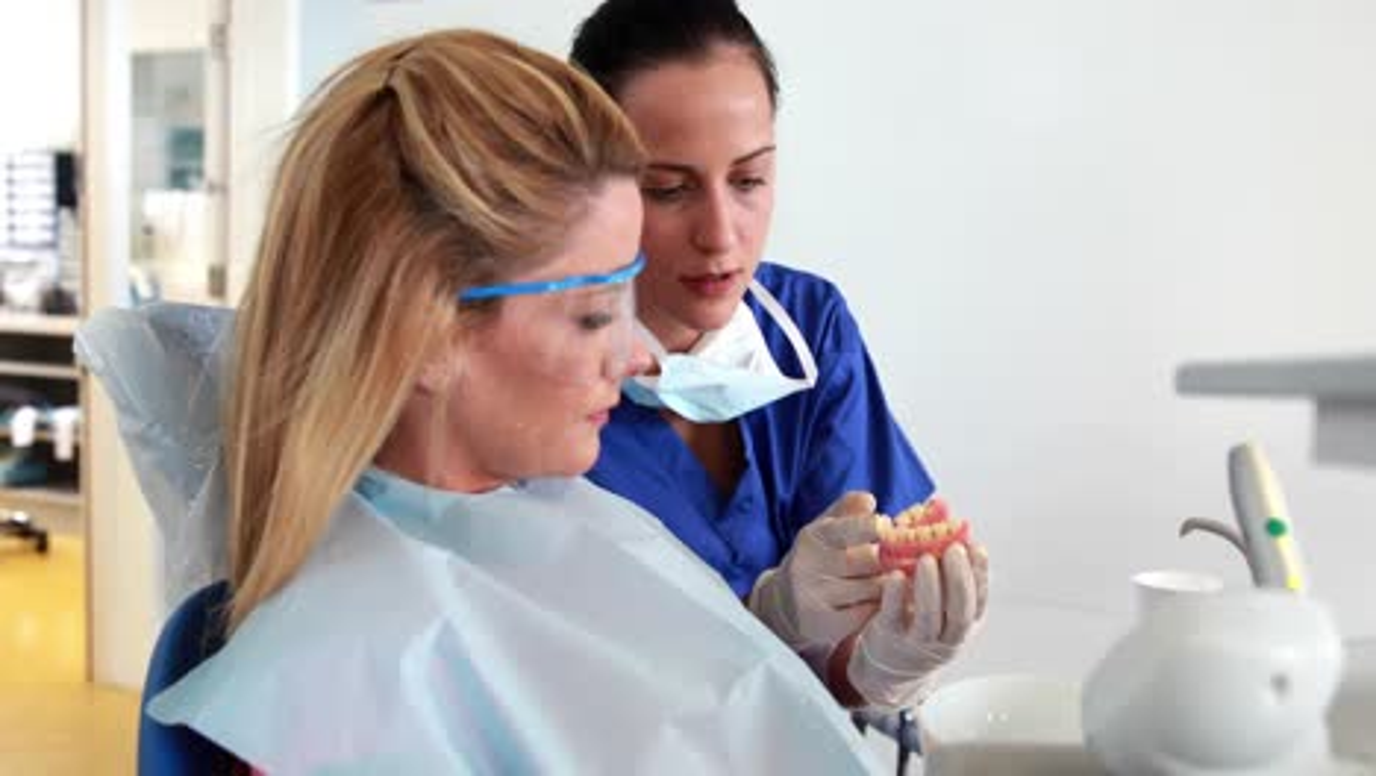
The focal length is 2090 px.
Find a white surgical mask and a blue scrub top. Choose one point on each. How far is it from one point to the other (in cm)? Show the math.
White surgical mask: pixel (724, 368), depth ~ 170.2 cm
Blue scrub top: pixel (774, 445), depth ~ 177.2 cm
Gap across the image ~ 7.8 cm
Depth gap = 177.2 - 170.2 = 7.0 cm
Distance = sqrt(gap across the image**2 + depth gap**2) = sqrt(7.8**2 + 7.0**2) = 10.5 cm
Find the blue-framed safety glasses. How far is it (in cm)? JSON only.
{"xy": [568, 321], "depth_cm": 142.1}
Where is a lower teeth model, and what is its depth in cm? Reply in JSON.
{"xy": [918, 536], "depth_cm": 151.7}
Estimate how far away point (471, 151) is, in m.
1.39
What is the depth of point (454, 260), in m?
1.40
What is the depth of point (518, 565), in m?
1.46
